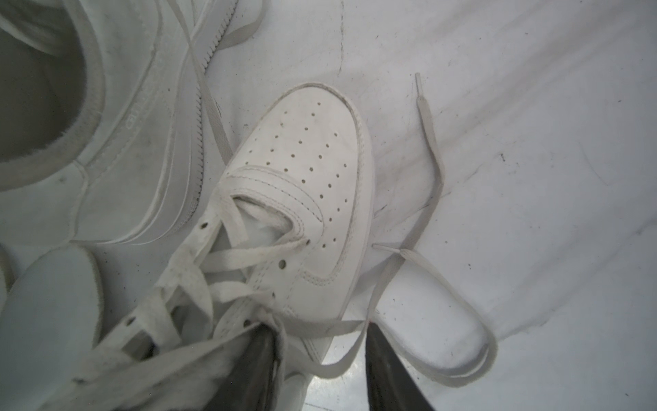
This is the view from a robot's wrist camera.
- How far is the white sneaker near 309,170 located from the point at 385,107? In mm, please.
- Around 97 mm.
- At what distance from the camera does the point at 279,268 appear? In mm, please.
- Approximately 104 mm.
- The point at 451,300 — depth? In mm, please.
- I'd say 157 mm.
